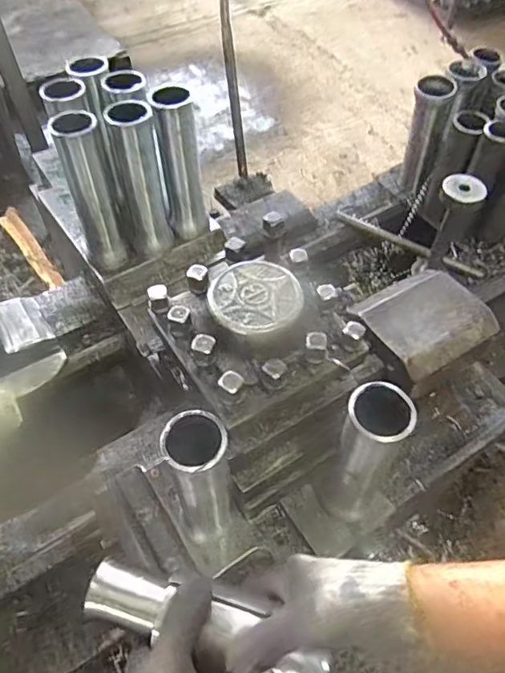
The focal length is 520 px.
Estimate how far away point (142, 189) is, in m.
0.618
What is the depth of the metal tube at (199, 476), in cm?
48.7
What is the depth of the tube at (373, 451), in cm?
48.1
